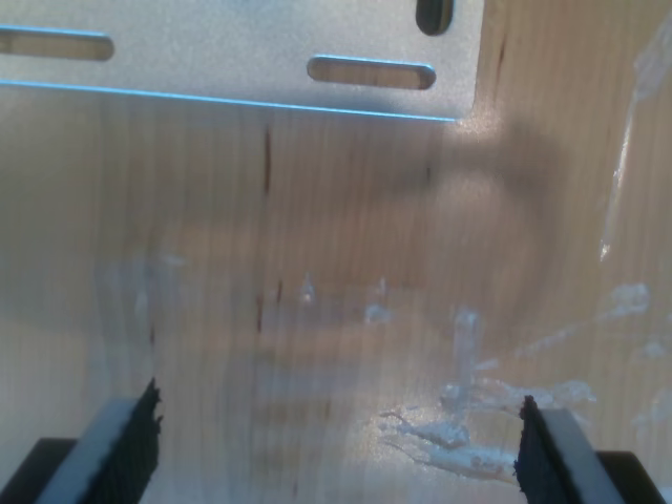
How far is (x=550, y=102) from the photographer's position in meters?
0.169

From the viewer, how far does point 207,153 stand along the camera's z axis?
0.541 ft

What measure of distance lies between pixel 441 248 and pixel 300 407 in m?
0.060

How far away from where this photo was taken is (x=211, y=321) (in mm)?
174

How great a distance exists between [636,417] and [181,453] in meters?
0.133

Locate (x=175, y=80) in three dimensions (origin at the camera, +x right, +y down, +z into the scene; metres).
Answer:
(-0.041, -0.041, 0.157)

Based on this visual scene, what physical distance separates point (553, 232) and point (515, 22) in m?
0.057

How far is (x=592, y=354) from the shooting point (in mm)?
185

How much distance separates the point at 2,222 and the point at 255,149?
0.067 metres

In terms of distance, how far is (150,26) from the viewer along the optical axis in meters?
0.154

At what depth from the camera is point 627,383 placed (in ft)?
0.616

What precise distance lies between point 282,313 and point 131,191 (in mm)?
51

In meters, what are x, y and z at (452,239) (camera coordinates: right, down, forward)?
(0.030, -0.002, 0.175)

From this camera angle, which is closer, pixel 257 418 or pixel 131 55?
pixel 131 55

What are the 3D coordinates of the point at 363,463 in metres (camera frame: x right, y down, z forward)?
(0.006, 0.062, 0.186)

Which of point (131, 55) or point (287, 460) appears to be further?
point (287, 460)

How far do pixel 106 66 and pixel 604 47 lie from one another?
0.412ft

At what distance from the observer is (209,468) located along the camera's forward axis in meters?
0.183

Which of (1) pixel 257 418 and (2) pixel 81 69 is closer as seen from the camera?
(2) pixel 81 69

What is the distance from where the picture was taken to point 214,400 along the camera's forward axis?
0.179 m

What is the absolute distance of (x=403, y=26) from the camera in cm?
15.8
